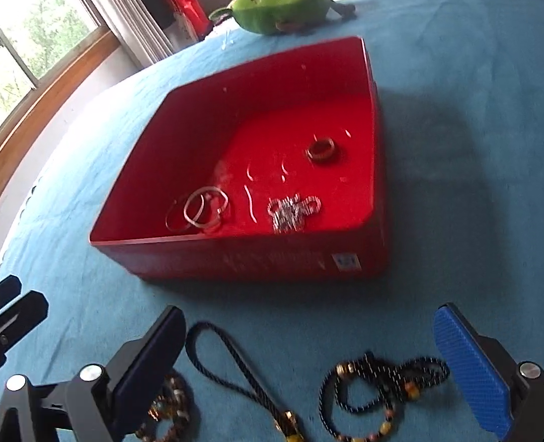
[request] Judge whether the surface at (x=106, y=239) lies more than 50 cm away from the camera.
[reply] no
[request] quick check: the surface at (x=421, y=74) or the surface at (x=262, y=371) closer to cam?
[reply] The surface at (x=262, y=371) is nearer.
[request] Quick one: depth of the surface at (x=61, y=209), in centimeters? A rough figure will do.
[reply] About 49 cm from the camera.
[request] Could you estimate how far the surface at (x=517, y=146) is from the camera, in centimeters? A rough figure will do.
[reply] The surface at (x=517, y=146) sits about 20 cm away.
